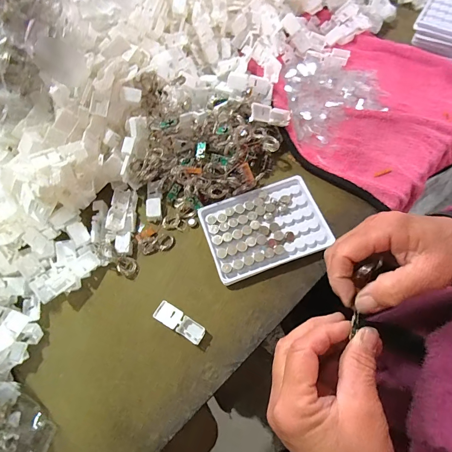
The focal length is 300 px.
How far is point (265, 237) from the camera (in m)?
0.334
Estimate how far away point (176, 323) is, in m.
0.303
